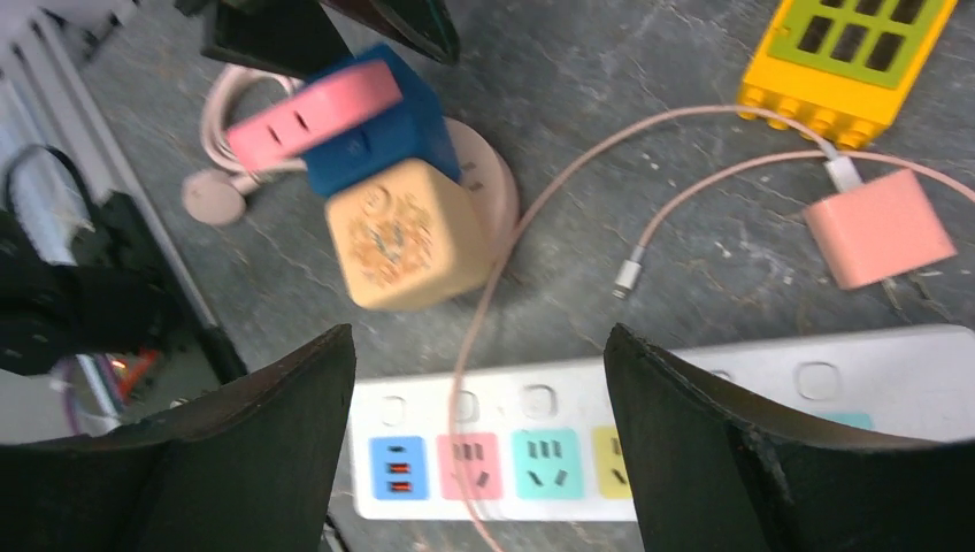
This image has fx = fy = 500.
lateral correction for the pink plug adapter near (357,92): left 5 cm
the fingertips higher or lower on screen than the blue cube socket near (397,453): higher
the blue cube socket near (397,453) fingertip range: 15 cm
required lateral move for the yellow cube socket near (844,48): right
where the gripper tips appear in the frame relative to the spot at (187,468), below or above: above
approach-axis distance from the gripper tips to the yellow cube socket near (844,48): 14 cm
